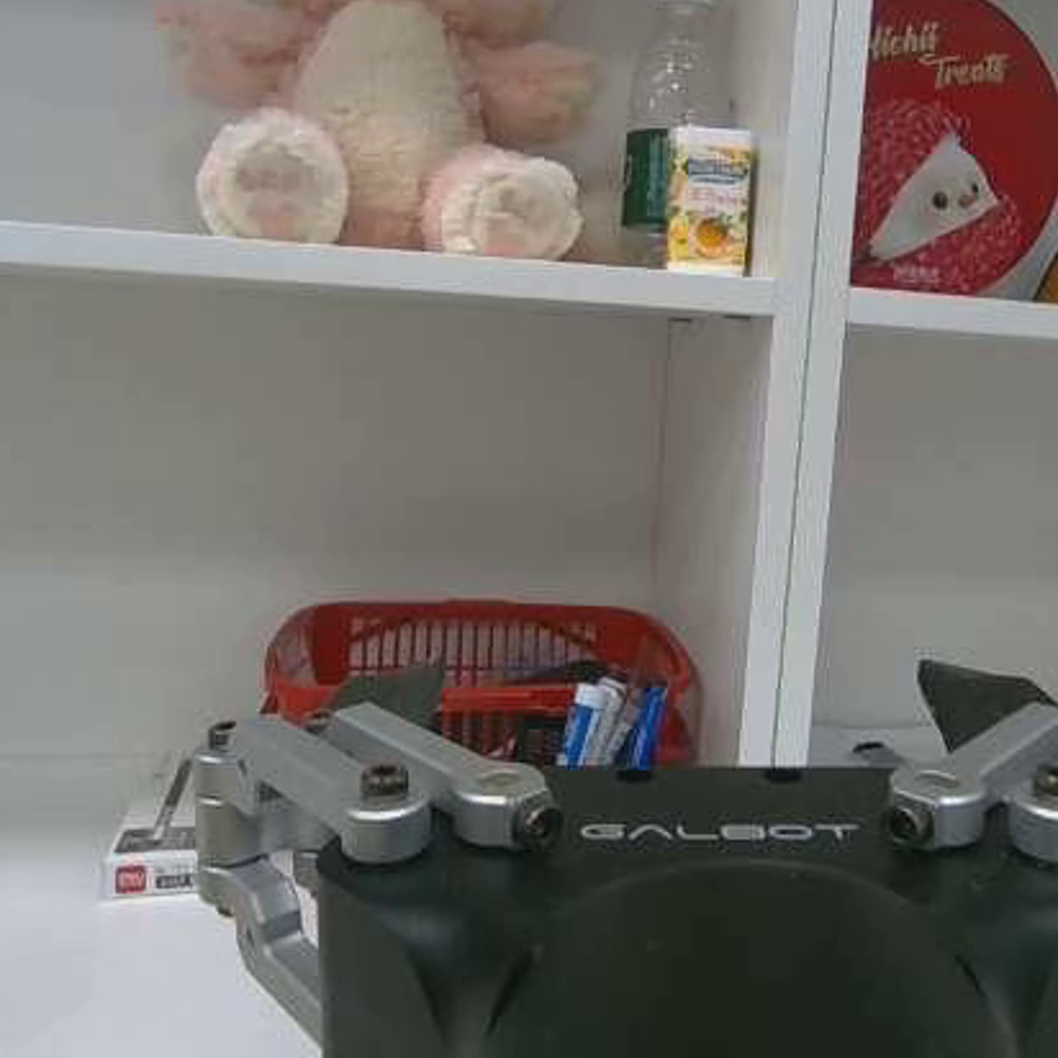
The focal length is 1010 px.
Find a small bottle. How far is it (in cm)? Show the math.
Pixel: (674, 88)
Endpoints: (629, 112), (726, 122)
Apparent size = √((726 - 629)² + (122 - 112)²) = 98 px
True size ≈ 5.6 cm
Distance = focal length · true size / apparent size = 1010 · 5.6 / 98 = 57.7 cm
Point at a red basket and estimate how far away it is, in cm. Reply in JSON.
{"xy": [489, 645], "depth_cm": 72.2}
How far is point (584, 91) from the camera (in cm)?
59.6
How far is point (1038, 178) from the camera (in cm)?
68.7
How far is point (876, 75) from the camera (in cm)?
65.9
